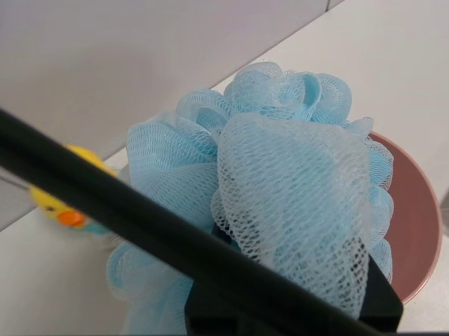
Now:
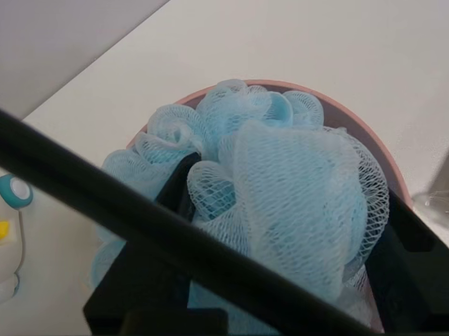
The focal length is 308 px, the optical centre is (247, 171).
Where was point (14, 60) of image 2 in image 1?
[152, 93]
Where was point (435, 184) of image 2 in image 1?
[443, 204]
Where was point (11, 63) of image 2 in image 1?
[150, 95]
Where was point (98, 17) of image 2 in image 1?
[207, 69]
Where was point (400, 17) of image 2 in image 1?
[420, 85]
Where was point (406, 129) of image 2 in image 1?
[422, 164]
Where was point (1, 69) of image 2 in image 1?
[144, 98]
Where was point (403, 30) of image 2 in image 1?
[422, 94]
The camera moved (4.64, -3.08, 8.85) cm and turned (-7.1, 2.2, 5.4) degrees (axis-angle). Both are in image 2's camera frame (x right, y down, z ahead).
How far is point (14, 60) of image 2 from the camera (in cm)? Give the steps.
Match in image 1: (152, 93)
Lens distortion: small
With the camera's turn undone = (152, 93) rotated by (7.1, -2.2, -5.4) degrees = (126, 60)
Parallax in x = 126 - 14 = 112 px
Pixels from centre = 126 - 247 = -121 px
Depth = (focal length * move right - pixels from centre * move ahead) / parallax = (308 * 4.64 - (-121) * 8.85) / 112 = (1429.12 - (-1070.85)) / 112 = 2499.97 / 112 = 22.3 cm
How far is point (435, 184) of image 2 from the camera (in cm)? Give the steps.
Match in image 1: (443, 204)
Lens distortion: small
With the camera's turn undone = (443, 204) rotated by (7.1, -2.2, -5.4) degrees = (427, 148)
Parallax in y = 148 - 184 = -36 px
Pixels from centre = 148 - 171 = -23 px
Depth = (focal length * move down - pixels from centre * move ahead) / parallax = (308 * (-3.08) - (-23) * 8.85) / (-36) = (-948.64 - (-203.55)) / (-36) = -745.09 / (-36) = 20.7 cm
